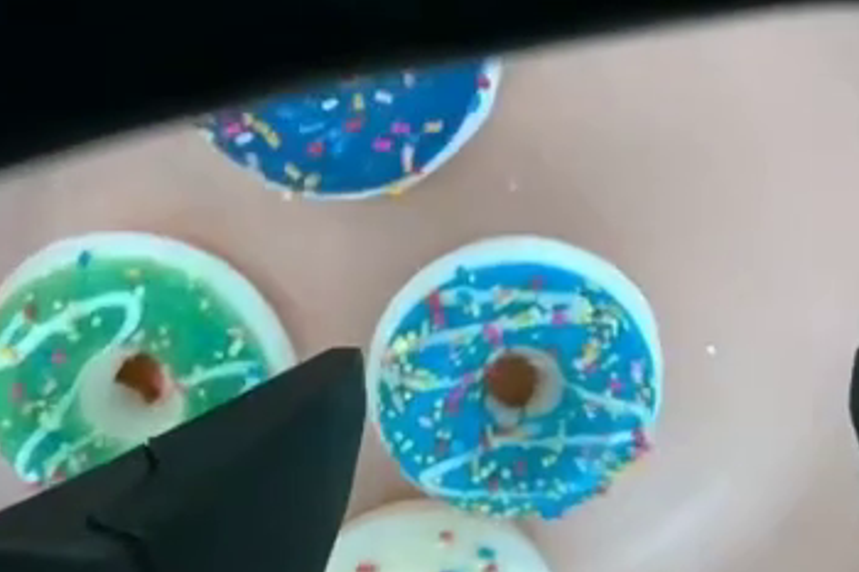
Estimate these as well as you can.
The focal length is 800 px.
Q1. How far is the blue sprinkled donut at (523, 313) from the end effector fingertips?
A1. 2.1 centimeters

